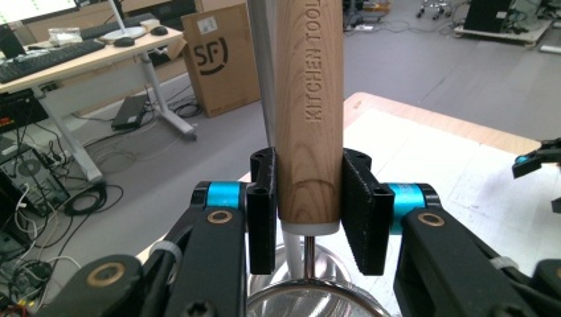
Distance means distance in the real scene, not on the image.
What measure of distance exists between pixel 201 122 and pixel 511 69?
2425 millimetres

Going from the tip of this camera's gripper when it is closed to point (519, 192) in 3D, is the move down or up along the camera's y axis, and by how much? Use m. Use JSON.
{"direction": "down", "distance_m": 0.051}

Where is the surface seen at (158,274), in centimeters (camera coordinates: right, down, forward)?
(-2.6, 2.5, 6.1)

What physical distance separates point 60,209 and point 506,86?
9.564 feet

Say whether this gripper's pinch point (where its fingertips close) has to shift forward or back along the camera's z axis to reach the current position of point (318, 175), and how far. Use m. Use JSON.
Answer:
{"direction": "back", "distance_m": 0.020}

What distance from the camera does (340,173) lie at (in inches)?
3.78

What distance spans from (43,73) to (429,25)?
352.0 centimetres

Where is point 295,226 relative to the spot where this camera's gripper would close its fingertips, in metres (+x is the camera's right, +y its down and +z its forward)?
(-0.005, 0.015, -0.017)

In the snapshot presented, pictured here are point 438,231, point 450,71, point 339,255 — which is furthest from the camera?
point 450,71

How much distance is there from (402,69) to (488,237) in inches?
89.34

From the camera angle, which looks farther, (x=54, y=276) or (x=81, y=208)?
(x=81, y=208)

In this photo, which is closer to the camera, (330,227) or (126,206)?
(330,227)

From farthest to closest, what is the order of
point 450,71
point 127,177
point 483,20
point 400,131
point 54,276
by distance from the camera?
point 483,20
point 450,71
point 127,177
point 54,276
point 400,131

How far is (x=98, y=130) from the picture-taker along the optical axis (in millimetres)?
1974

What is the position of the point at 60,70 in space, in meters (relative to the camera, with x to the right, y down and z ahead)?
(-0.942, -0.376, 1.216)

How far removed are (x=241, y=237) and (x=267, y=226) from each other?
1.6 centimetres

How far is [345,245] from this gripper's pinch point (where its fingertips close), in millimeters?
359

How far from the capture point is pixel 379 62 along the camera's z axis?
8.308ft

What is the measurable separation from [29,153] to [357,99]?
1.528 meters

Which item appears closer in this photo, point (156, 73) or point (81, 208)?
point (81, 208)

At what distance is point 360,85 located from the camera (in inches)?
88.57

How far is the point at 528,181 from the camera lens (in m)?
0.508

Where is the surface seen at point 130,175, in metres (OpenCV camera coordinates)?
(-0.838, 0.092, 1.593)

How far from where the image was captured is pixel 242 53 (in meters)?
1.876

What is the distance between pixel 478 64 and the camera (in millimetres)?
2365

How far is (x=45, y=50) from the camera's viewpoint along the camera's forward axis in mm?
1386

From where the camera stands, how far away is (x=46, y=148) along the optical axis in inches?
69.16
